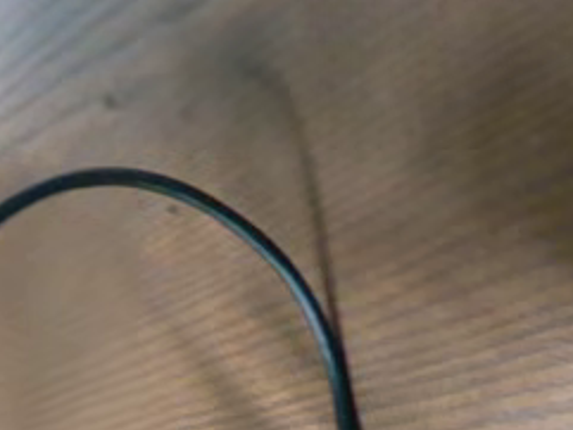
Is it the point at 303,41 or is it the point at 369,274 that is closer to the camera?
the point at 369,274

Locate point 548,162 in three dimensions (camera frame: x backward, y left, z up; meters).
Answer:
(-0.158, -0.055, 0.011)

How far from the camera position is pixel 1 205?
36.0 centimetres

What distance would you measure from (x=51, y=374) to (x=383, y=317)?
17.6cm

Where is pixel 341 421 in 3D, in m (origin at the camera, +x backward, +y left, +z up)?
(-0.198, -0.014, -0.054)

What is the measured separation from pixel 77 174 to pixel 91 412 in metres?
0.089

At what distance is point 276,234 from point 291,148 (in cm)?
2.4

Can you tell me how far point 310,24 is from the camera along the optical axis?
0.218 metres

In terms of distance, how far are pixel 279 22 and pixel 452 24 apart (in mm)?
63

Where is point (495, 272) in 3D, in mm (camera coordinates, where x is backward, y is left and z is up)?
(-166, -46, -13)

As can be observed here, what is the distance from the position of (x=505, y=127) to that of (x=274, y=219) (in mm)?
80

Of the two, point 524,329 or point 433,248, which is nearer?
point 524,329

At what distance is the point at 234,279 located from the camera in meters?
0.236

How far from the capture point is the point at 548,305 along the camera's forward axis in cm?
15.5

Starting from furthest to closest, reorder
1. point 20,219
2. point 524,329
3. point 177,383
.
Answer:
point 20,219 → point 177,383 → point 524,329

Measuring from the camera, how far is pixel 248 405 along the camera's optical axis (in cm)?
22.7

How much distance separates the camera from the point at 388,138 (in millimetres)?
193

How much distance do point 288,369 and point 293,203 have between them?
4.6cm

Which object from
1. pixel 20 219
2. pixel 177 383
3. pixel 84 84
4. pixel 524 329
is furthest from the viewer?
pixel 20 219

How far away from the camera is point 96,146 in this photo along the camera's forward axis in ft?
0.995

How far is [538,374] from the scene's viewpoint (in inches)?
6.12

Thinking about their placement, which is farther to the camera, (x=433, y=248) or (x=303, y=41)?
(x=303, y=41)

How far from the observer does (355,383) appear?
19.6cm
